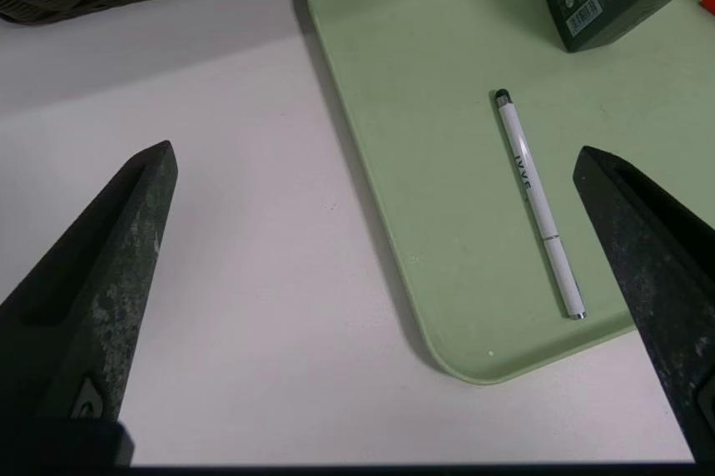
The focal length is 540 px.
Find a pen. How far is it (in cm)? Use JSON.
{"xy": [523, 161], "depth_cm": 31.5}
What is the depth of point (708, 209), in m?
0.325
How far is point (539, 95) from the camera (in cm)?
33.2
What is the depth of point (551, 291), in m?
0.305
